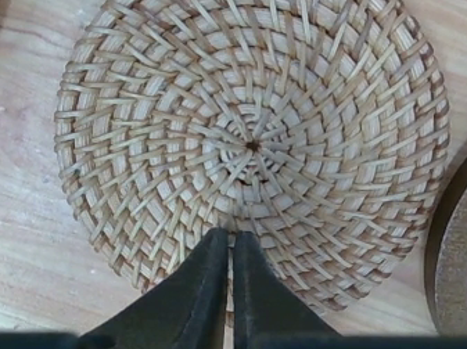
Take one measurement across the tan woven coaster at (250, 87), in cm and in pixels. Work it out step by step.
True size ≈ 10.5 cm
Edges: (60, 99), (445, 144)
Size in the image = √((445 - 60)² + (144 - 99)²) = 388 px
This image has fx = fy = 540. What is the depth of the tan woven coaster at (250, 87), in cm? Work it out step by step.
Distance from the camera = focal length × true size / size in the image = 540 × 10.5 / 388 = 14.6 cm
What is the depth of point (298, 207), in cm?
15.0
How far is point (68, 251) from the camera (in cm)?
16.1
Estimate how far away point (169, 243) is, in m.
0.157
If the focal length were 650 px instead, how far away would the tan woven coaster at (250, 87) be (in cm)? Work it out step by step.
Distance from the camera = focal length × true size / size in the image = 650 × 10.5 / 388 = 17.6 cm
